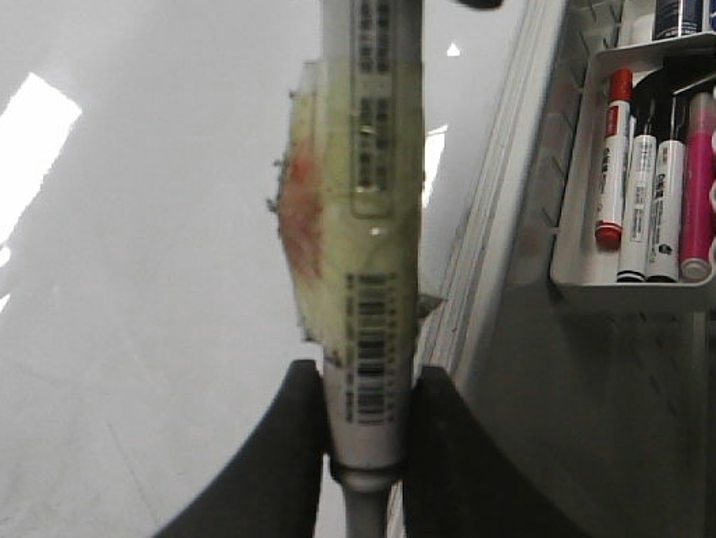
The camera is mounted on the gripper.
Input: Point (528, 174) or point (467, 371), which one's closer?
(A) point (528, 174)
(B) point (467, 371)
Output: B
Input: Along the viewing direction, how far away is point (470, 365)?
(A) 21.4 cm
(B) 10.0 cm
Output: A
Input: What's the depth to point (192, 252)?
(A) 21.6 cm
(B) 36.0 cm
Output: A
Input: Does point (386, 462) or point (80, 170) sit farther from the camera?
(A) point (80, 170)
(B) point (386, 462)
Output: A
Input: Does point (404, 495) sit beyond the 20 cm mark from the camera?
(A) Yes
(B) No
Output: B
